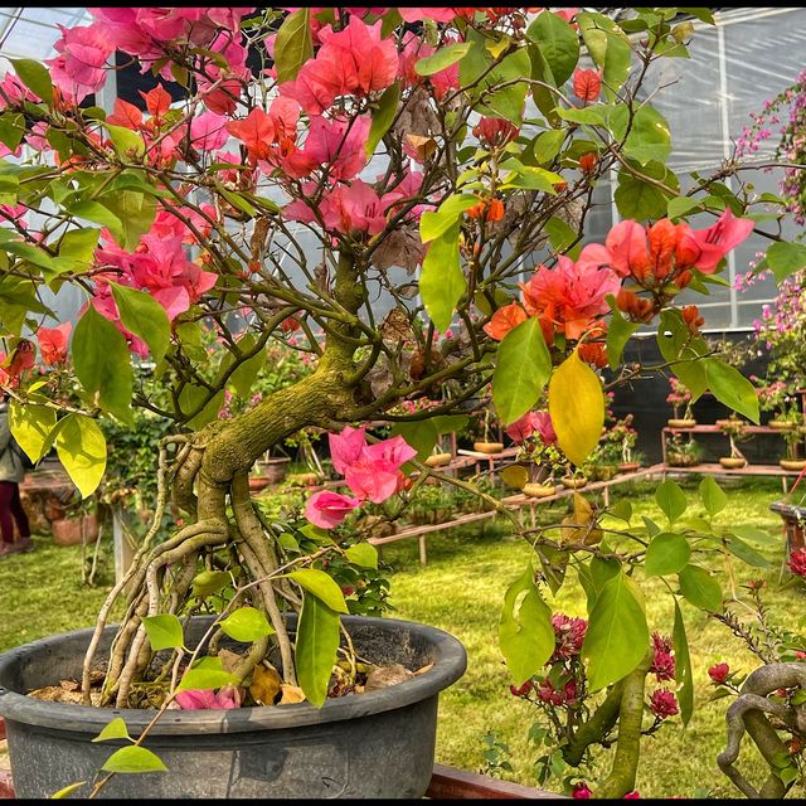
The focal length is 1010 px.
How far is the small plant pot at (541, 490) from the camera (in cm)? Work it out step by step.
Opposite edges: (522, 490), (556, 491)
Real span ≈ 19.1 cm
Apparent span = √((556 - 522)² + (491 - 490)²) = 34 px
Distance = focal length · real span / apparent span = 1010 · 19.1 / 34 = 567.4 cm
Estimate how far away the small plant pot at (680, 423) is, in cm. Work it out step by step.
Opposite edges: (667, 423), (696, 423)
Real span ≈ 21.9 cm
Apparent span = 696 - 667 = 29 px
Distance = focal length · real span / apparent span = 1010 · 21.9 / 29 = 762.7 cm
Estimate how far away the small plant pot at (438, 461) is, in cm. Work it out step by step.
Opposite edges: (425, 462), (451, 458)
Real span ≈ 16.2 cm
Apparent span = √((451 - 425)² + (462 - 458)²) = 26 px
Distance = focal length · real span / apparent span = 1010 · 16.2 / 26 = 629.3 cm
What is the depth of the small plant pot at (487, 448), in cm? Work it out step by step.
Opposite edges: (473, 447), (503, 449)
Real span ≈ 20.5 cm
Apparent span = √((503 - 473)² + (449 - 447)²) = 30 px
Distance = focal length · real span / apparent span = 1010 · 20.5 / 30 = 690.2 cm
